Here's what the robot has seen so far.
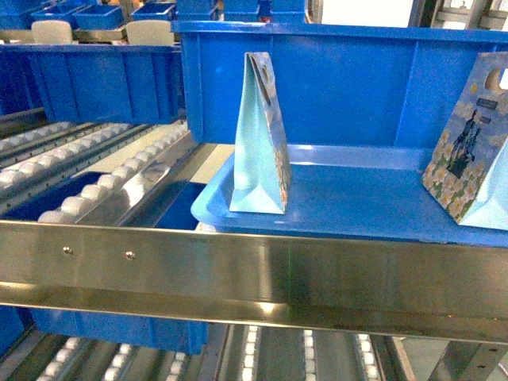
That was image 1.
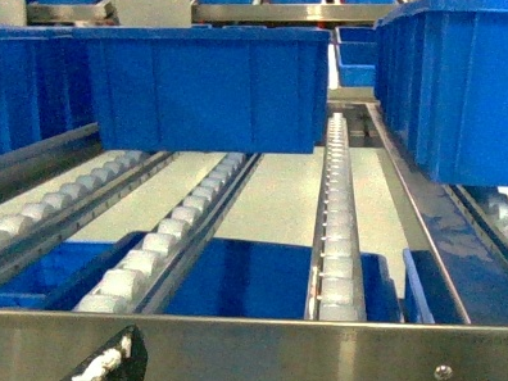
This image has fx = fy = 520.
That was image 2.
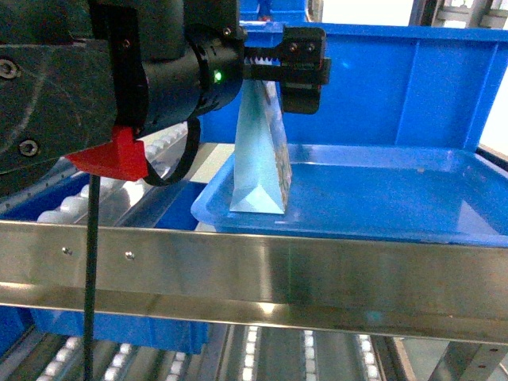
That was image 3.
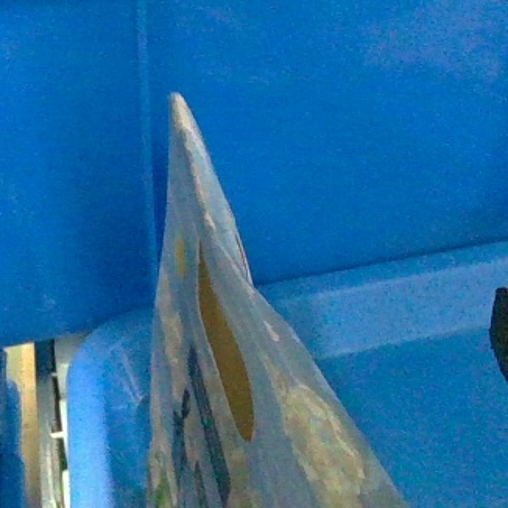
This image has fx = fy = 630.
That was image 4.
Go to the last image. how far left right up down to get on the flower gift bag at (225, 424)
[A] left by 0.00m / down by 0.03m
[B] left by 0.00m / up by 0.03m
[A]
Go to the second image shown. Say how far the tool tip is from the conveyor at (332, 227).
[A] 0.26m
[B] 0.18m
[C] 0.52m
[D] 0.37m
[D]
